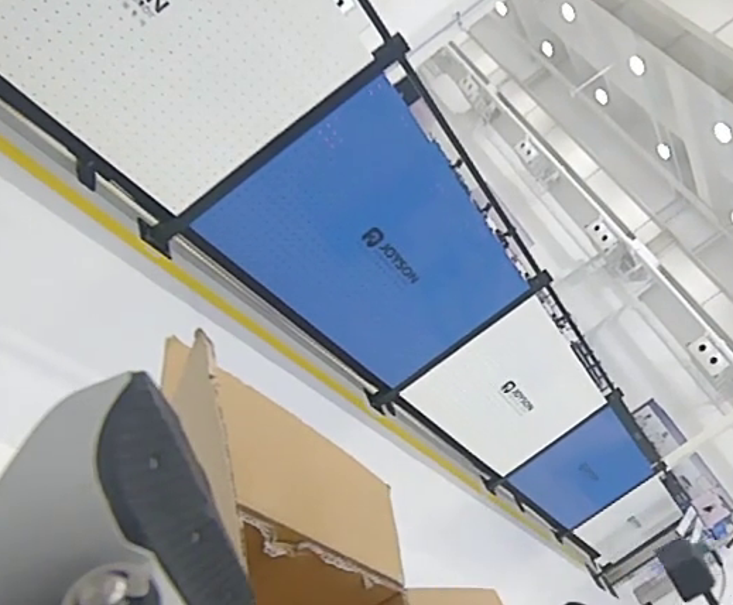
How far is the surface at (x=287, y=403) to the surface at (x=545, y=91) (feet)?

24.2 ft

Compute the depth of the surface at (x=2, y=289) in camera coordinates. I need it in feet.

6.1 ft

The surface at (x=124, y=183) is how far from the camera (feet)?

8.6 ft

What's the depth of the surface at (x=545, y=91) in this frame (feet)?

29.4 ft

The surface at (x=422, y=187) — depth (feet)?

9.8 ft

